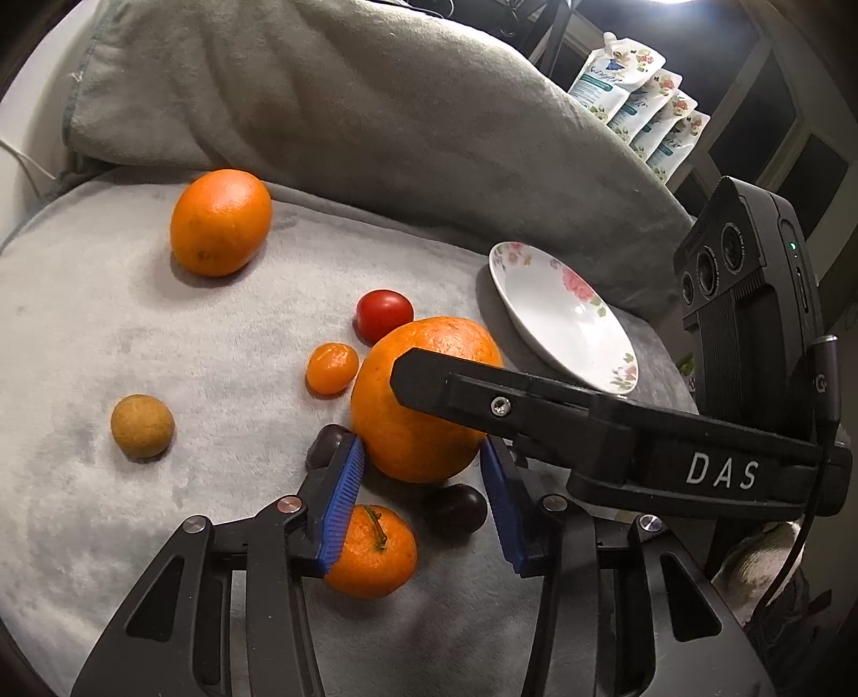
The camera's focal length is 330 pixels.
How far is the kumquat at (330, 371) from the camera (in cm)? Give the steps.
Physical span ≈ 2.6 cm
Edges: (325, 395), (338, 342)
Span in pixels = √((338 − 325)² + (395 − 342)²) = 55 px
Distance from the camera = focal length × physical span / span in pixels = 330 × 2.6 / 55 = 15.6 cm
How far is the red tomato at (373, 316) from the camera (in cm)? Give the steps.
Physical span ≈ 3.4 cm
Edges: (354, 329), (405, 297)
Span in pixels = √((405 − 354)² + (329 − 297)²) = 60 px
Distance from the camera = focal length × physical span / span in pixels = 330 × 3.4 / 60 = 18.7 cm
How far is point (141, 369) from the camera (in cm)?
11.5
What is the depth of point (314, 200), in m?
0.254
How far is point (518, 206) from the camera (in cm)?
28.1
